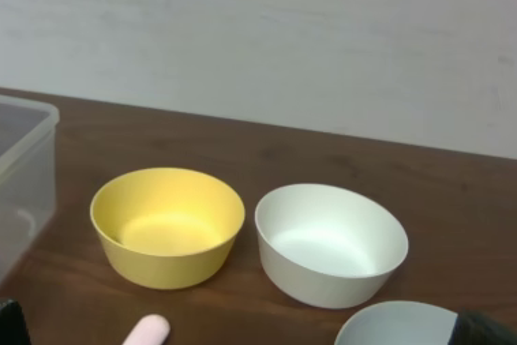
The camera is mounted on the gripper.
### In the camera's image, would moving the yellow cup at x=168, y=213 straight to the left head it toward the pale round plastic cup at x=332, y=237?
No.

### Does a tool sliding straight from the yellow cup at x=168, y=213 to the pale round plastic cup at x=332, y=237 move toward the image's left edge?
No.

